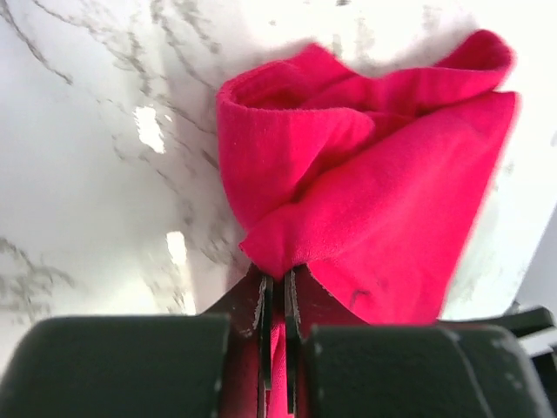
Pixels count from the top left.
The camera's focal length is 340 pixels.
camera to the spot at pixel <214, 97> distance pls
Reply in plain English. The depth of the spot at pixel <214, 97> is 12.8 centimetres.
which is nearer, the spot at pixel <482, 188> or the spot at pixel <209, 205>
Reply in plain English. Of the spot at pixel <482, 188> and the spot at pixel <209, 205>, the one in front from the camera's view is the spot at pixel <209, 205>.
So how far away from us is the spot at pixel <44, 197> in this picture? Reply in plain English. From where the picture was taken, the spot at pixel <44, 197> is about 10.8 centimetres away.
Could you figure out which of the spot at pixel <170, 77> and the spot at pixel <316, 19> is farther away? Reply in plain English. Of the two, the spot at pixel <170, 77> and the spot at pixel <316, 19>, the farther is the spot at pixel <316, 19>.
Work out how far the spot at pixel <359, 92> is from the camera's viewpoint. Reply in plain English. Measured from the camera, the spot at pixel <359, 92> is 16.5 centimetres away.
